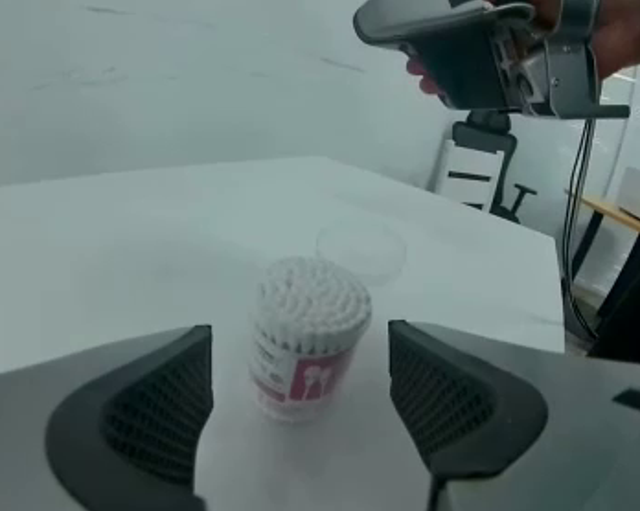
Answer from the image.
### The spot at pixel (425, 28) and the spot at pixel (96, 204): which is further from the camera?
spot at pixel (96, 204)

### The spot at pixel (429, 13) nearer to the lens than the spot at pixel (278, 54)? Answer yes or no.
yes

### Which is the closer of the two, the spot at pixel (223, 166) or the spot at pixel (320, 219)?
spot at pixel (320, 219)

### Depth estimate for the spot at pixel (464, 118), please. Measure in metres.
2.013

